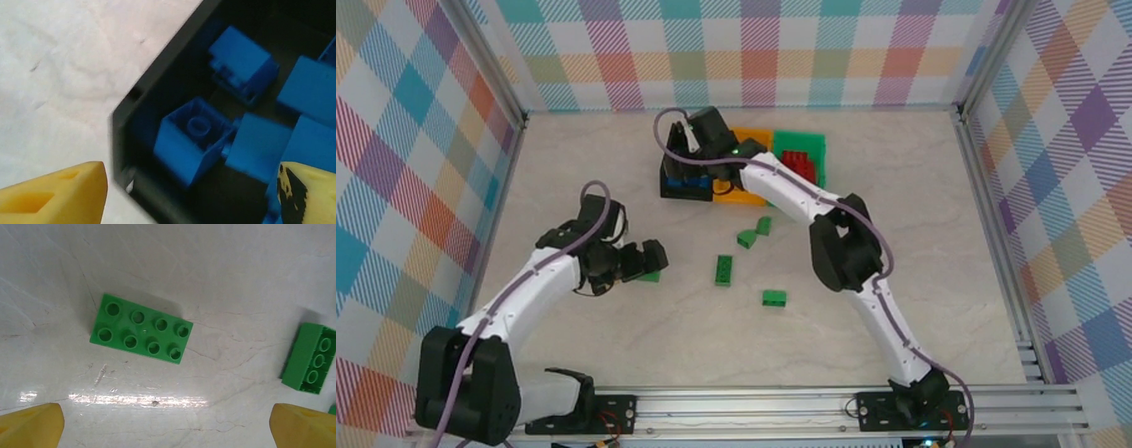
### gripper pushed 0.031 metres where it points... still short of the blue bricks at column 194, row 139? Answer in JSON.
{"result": true}

